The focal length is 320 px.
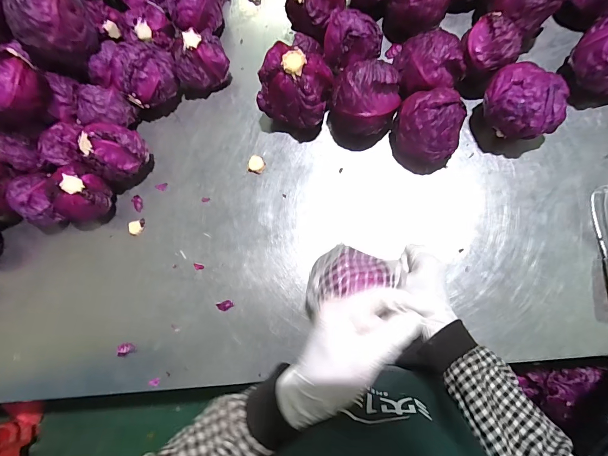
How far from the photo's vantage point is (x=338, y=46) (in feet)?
1.707

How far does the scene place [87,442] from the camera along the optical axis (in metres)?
1.489

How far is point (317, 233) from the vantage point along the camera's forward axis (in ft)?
1.758

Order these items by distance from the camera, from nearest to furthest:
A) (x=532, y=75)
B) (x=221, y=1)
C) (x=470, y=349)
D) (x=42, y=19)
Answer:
(x=470, y=349) < (x=532, y=75) < (x=42, y=19) < (x=221, y=1)

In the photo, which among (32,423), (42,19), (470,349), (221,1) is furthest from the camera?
(32,423)

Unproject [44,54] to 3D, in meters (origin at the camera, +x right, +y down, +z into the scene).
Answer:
(-0.424, -0.285, 0.536)

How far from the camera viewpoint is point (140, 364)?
53.9 cm

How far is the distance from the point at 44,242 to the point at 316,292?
555 millimetres

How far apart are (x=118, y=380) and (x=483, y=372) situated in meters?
0.564

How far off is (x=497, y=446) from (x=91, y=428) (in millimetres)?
1852

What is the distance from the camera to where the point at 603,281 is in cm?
46.3

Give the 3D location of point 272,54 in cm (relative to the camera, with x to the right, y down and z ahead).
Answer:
(-4.7, -26.0, 48.3)

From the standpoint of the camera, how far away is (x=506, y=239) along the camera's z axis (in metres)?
0.497

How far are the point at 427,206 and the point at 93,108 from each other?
1.928 ft

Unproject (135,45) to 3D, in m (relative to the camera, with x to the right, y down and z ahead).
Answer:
(-0.278, -0.300, 0.537)

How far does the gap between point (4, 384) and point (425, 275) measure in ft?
2.463

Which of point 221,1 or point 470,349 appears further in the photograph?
point 221,1

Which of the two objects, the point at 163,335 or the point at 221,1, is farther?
the point at 221,1

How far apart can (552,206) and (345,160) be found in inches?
13.12

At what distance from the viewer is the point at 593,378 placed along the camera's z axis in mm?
704

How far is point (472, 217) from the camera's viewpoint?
50.7 centimetres

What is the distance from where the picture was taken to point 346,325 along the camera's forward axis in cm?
25.5
